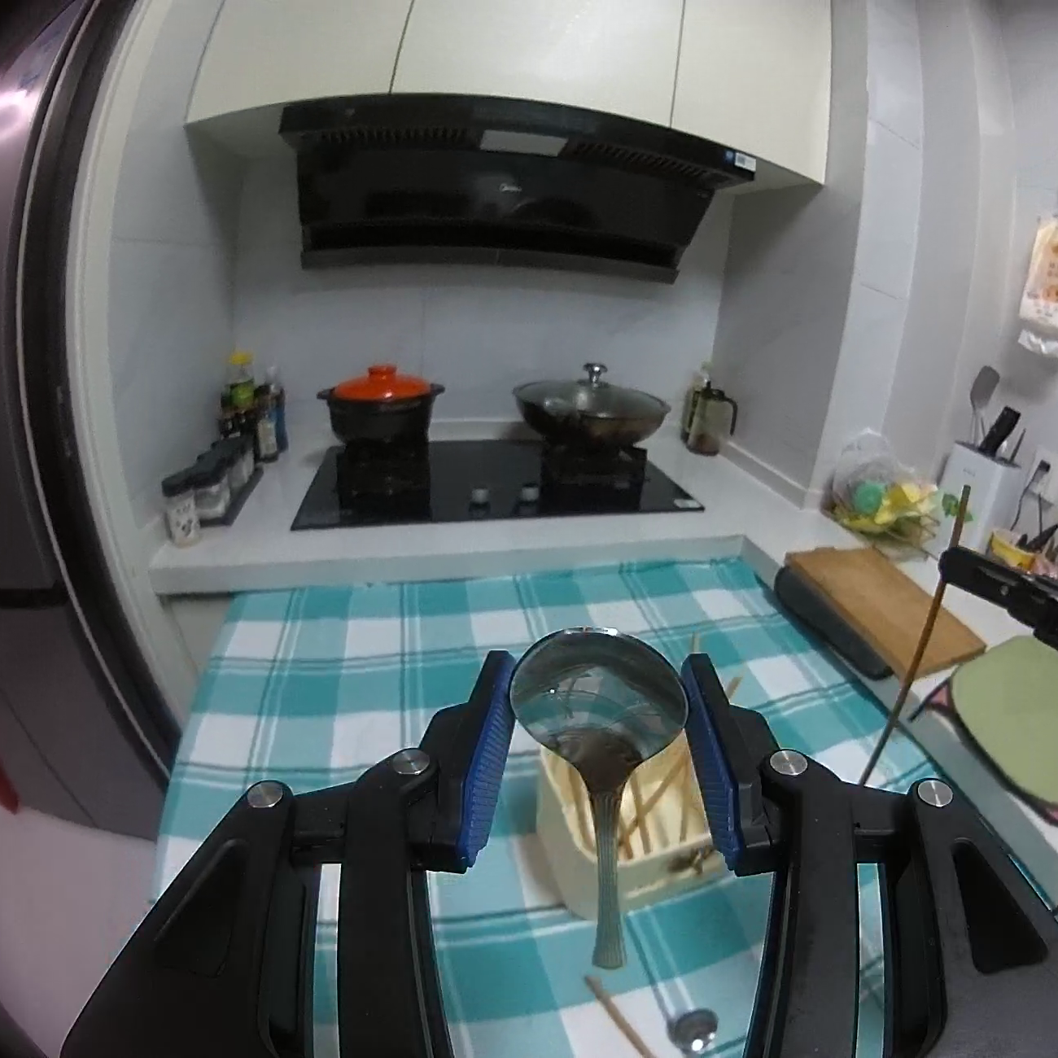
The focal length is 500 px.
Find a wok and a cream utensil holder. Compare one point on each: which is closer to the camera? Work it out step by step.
Wok: at (591, 411), depth ~ 89.0 cm
Cream utensil holder: at (575, 872), depth ~ 30.0 cm
Compare the depths: 30.0 < 89.0
Closer to the camera: cream utensil holder
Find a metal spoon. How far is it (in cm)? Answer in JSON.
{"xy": [597, 708], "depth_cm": 10.4}
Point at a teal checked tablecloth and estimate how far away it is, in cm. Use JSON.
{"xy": [339, 651], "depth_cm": 56.9}
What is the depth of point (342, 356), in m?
1.023
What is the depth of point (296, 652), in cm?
55.2
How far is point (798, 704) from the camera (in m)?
0.579
